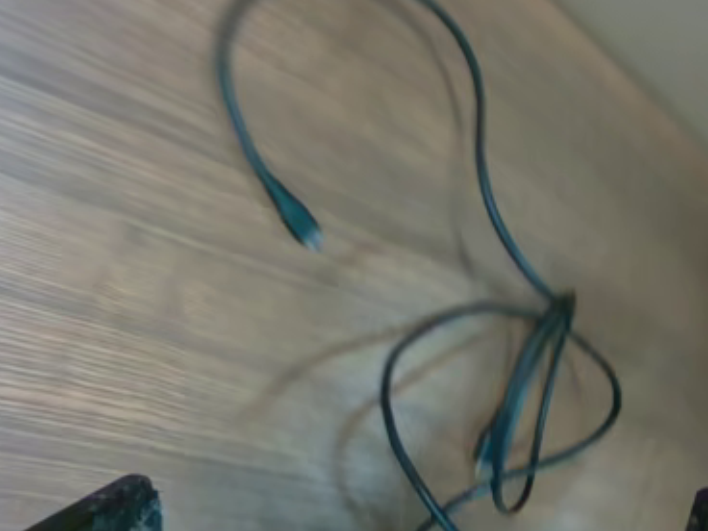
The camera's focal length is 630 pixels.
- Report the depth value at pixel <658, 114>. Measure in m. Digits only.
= 0.544
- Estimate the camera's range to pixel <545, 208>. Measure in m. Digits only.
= 0.470
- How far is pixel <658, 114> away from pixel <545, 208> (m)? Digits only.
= 0.177
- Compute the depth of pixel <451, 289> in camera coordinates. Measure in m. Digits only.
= 0.424
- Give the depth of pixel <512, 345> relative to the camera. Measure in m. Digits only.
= 0.450
